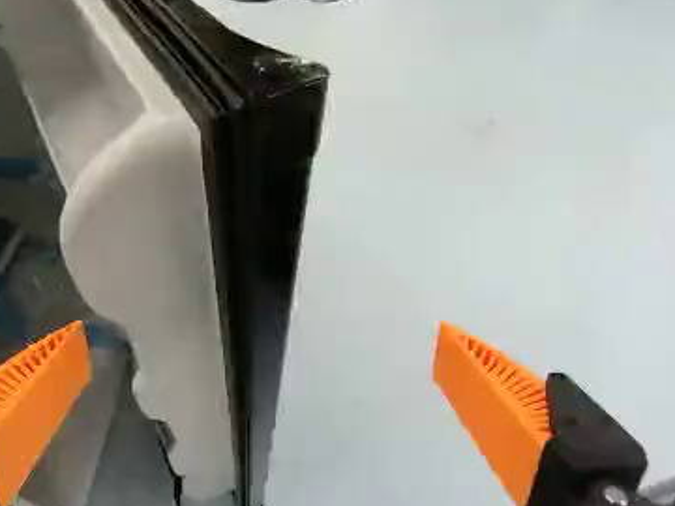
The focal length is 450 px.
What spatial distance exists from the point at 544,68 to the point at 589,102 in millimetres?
239

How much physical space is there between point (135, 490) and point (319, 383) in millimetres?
383

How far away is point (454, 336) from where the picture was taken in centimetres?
18.0

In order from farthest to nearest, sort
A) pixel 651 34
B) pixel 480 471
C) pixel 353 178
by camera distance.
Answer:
pixel 651 34
pixel 353 178
pixel 480 471

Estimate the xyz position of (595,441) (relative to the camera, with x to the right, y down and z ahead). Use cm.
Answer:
(6.7, 5.0, 13.2)

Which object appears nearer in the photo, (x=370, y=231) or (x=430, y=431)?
(x=430, y=431)

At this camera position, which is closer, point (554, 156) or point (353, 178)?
point (353, 178)

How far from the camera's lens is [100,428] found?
66.0 cm

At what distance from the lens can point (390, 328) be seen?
103.1 cm

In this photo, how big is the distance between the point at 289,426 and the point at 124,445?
0.301 metres

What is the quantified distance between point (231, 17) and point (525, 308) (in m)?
1.626

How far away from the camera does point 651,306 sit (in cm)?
120.8

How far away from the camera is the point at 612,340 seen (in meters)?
1.128

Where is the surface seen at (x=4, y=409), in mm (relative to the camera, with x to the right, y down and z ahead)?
(-94, 45, 115)

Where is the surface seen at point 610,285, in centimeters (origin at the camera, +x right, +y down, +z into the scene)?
(66.4, 7.9, 123.1)

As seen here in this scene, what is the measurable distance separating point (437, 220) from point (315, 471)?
2.378ft

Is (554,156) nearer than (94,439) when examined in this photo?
No

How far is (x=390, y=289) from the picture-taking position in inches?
43.25

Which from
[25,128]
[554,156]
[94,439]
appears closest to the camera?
[25,128]

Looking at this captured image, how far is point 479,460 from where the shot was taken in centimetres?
88.9

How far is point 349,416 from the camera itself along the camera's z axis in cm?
88.9

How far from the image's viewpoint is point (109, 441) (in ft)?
2.477

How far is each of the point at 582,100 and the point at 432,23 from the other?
70.0 cm
